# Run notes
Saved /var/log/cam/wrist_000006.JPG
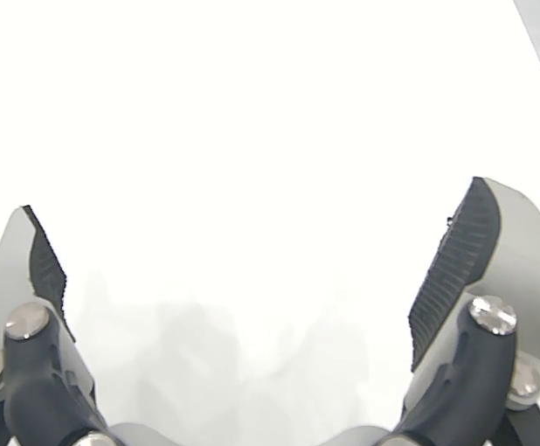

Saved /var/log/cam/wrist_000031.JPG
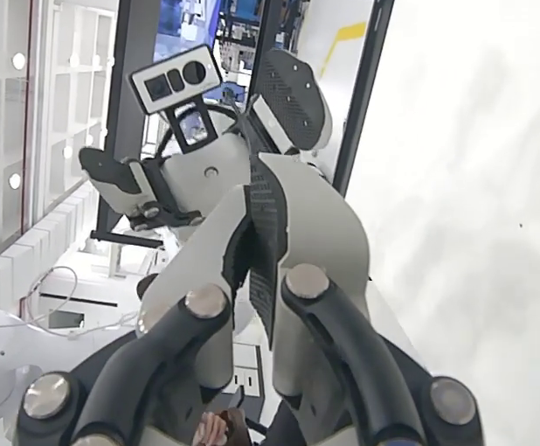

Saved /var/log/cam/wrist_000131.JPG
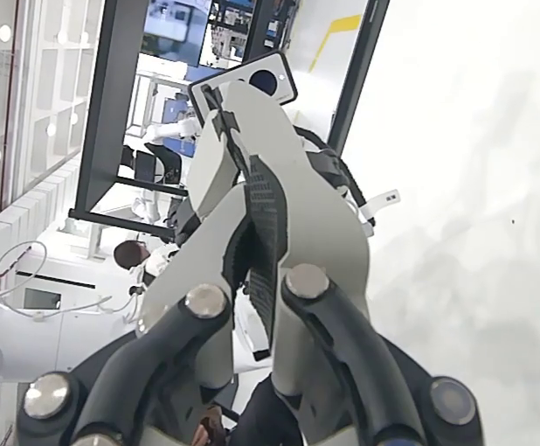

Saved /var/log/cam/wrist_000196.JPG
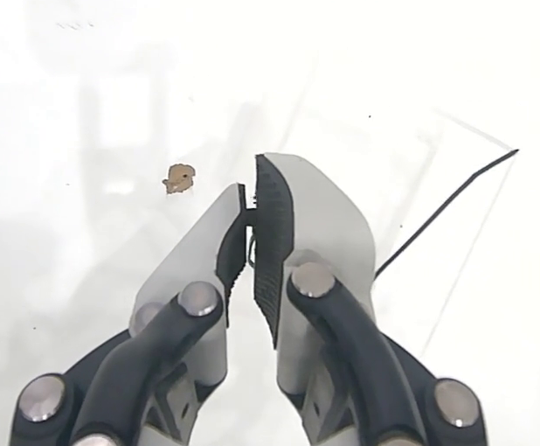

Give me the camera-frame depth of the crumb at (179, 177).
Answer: Somewhere near 18.1cm.
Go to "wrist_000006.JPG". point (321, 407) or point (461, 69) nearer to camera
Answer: Going with point (321, 407).
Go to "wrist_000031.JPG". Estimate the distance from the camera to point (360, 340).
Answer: Around 7.7cm.
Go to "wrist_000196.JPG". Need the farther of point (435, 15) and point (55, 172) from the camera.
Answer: It's point (435, 15).
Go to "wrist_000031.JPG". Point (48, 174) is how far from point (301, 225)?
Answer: About 473.9cm.
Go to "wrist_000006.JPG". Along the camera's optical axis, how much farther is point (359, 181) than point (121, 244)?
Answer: By about 3.6cm.
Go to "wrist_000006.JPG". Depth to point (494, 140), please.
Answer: Close to 27.4cm.
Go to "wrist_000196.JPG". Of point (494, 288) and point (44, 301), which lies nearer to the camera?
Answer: Point (44, 301) is closest.
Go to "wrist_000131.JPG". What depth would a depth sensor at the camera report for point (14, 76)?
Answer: Point (14, 76) sits about 353.8cm away.
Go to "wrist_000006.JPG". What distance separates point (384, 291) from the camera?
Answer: It's about 22.0cm away.
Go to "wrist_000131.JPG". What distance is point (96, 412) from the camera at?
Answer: 6.8cm from the camera.
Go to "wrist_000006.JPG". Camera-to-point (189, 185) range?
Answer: Approximately 22.6cm.
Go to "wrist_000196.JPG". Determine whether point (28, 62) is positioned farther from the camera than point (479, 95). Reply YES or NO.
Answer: NO
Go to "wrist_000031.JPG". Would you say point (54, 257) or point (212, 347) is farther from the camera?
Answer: That's point (54, 257).
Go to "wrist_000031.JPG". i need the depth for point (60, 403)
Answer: Somewhere near 7.2cm.
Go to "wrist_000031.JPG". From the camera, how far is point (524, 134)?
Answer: That's 30.6cm.
